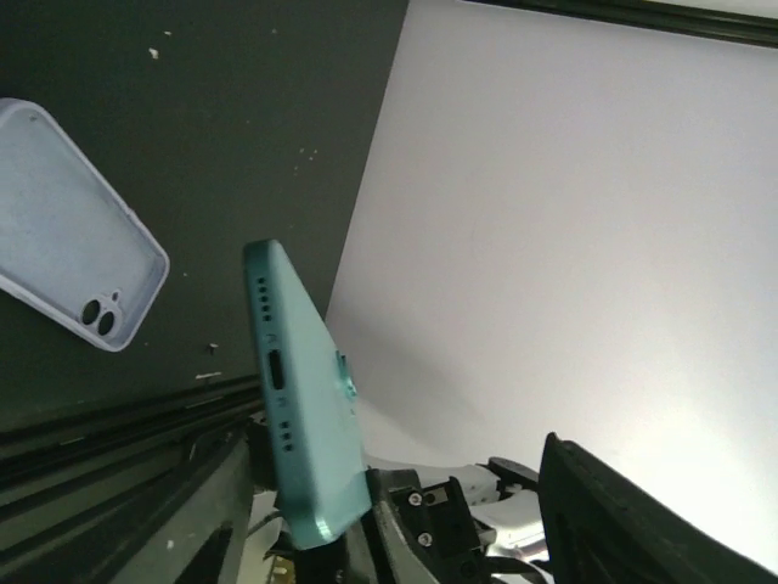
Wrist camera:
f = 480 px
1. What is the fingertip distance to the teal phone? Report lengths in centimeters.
About 1.8cm.
